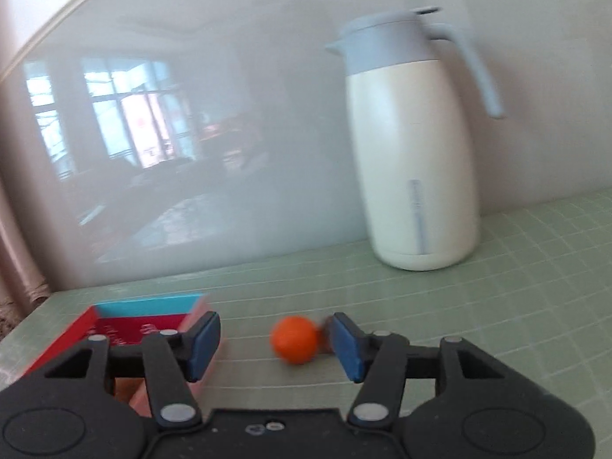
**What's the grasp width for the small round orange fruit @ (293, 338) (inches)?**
1.6 in

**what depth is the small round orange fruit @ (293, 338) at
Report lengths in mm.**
244 mm

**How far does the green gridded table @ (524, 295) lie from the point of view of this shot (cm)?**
22.6 cm

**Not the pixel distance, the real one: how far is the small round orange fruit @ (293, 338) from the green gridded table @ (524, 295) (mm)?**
208 mm

